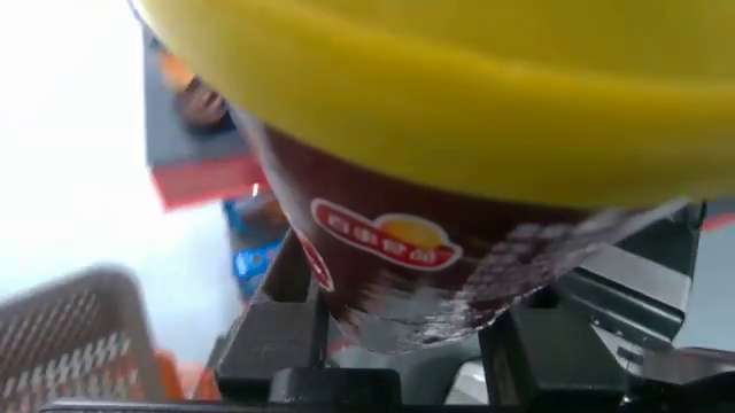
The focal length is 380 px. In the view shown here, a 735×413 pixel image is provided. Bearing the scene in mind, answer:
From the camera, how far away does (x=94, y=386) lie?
359 millimetres

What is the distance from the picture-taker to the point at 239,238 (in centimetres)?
69.8

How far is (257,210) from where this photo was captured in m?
0.730

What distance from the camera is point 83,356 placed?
14.41 inches

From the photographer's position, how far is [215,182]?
1.179 feet

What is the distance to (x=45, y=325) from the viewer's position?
35.1 centimetres

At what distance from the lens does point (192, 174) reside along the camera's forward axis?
345mm

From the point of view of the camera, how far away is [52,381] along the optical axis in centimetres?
35.6

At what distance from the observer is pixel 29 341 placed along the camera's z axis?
0.351m
